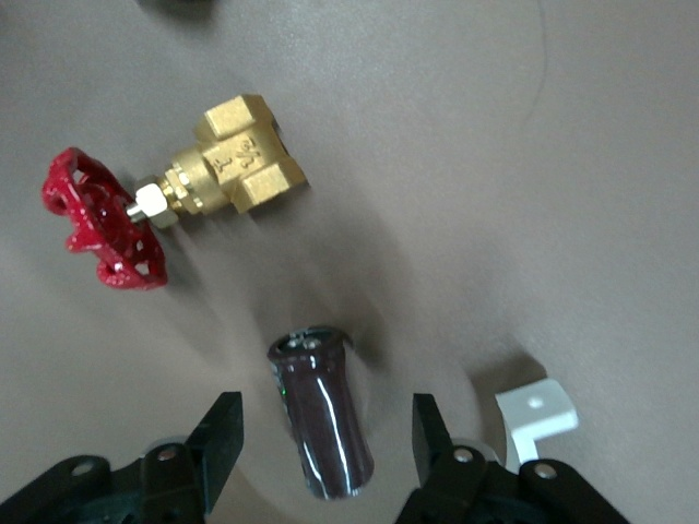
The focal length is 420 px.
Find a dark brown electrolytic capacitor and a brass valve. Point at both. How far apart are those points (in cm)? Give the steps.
Dark brown electrolytic capacitor: pixel (307, 357), depth ≈ 15.0 cm
Brass valve: pixel (238, 164), depth ≈ 13.9 cm
Offset across the image ≈ 6.9 cm
Depth offset = 15.0 - 13.9 = 1.1 cm
Distance = sqrt(offset across the image^2 + depth offset^2) = sqrt(6.9^2 + 1.1^2) = 7.0 cm
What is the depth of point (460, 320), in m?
0.174
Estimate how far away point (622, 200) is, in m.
0.160
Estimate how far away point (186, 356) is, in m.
0.182
